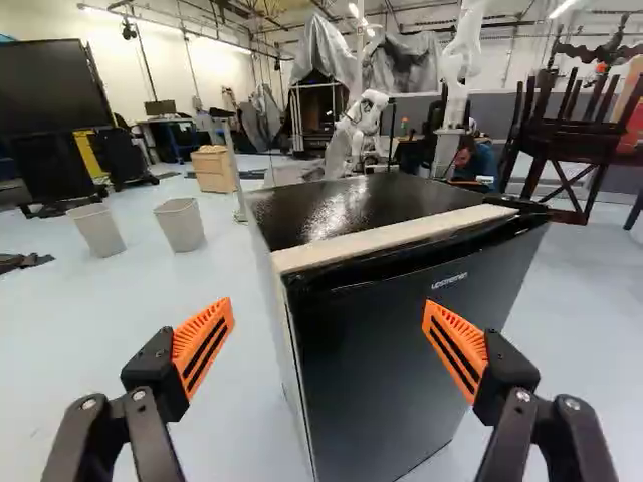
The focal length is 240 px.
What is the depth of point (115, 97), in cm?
480.7
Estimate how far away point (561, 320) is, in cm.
123.4
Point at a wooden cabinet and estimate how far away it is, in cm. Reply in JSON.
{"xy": [213, 169], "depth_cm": 323.5}
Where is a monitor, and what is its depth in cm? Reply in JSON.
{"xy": [159, 106], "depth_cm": 516.6}
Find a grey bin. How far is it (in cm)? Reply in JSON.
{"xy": [98, 229], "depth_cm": 184.2}
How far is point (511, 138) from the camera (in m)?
2.110
